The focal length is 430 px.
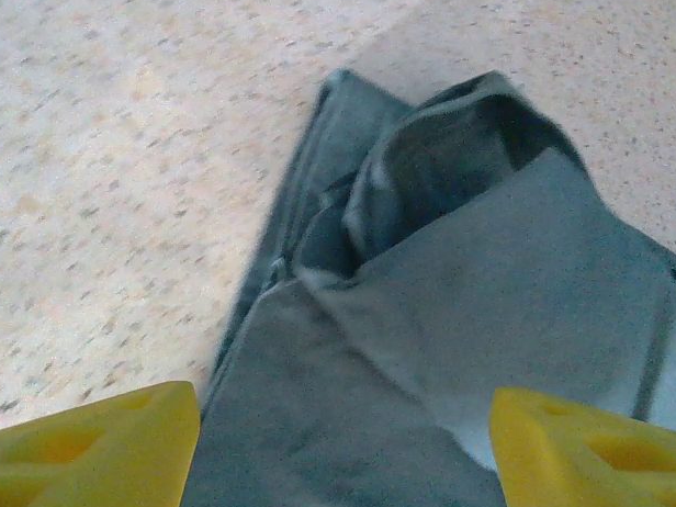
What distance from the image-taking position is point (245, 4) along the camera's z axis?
0.196 m

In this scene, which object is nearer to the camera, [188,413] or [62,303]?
[188,413]

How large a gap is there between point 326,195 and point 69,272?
112mm

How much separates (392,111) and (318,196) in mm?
56

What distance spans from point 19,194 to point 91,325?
58 mm

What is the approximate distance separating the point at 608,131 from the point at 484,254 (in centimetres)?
20.3

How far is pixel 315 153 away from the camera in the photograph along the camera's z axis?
0.199m

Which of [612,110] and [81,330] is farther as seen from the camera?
[612,110]

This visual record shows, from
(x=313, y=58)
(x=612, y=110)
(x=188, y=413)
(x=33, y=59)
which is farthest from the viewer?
(x=612, y=110)

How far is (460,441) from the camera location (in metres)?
0.206

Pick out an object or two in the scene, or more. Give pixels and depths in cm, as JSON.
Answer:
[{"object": "t-shirt", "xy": [447, 317], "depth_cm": 15.1}]

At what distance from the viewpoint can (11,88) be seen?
0.535ft

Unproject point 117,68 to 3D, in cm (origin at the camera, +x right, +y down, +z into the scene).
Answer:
(-9.2, -7.7, 17.6)

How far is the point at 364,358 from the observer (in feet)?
0.662

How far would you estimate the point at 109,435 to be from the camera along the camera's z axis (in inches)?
2.71

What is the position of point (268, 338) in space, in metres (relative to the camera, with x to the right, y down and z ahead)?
(-0.031, 0.038, 0.189)

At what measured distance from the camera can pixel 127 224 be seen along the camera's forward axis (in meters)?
0.177

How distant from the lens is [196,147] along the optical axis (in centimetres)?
18.7
